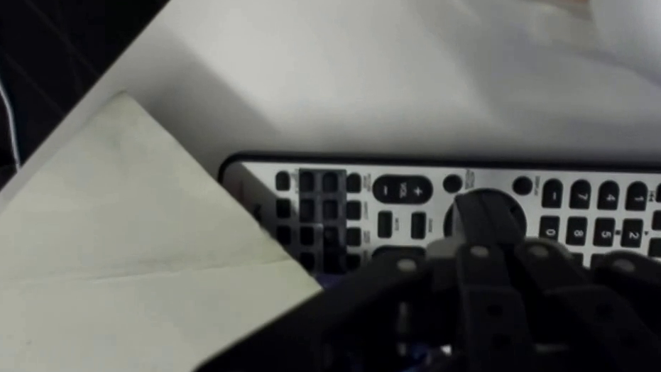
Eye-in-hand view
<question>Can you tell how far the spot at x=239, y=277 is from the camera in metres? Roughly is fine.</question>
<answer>0.18</answer>
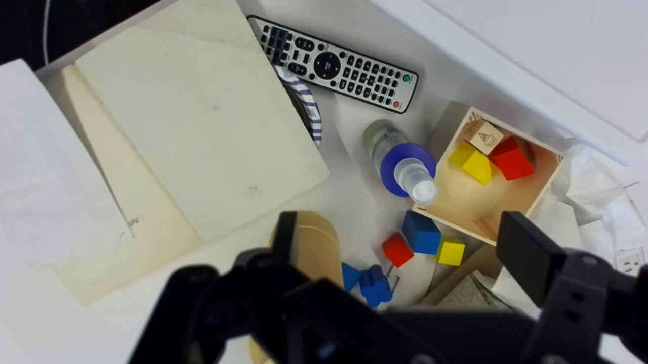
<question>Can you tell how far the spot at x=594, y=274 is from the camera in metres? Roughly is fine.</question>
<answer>0.11</answer>
